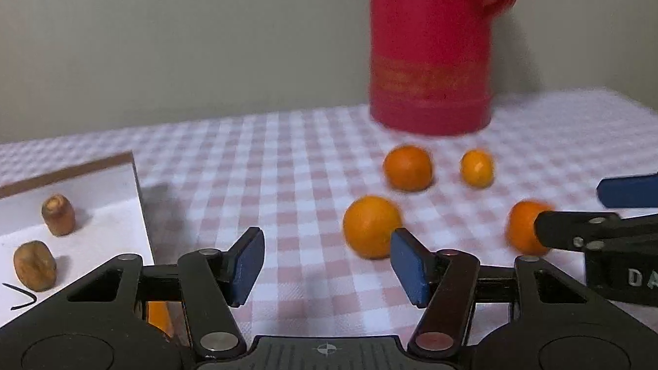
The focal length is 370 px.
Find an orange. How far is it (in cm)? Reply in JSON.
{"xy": [371, 232], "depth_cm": 21.1}
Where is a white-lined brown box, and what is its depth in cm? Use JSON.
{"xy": [128, 159], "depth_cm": 28.1}
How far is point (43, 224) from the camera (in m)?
0.249
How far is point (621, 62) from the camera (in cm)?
54.7
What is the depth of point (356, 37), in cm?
49.3
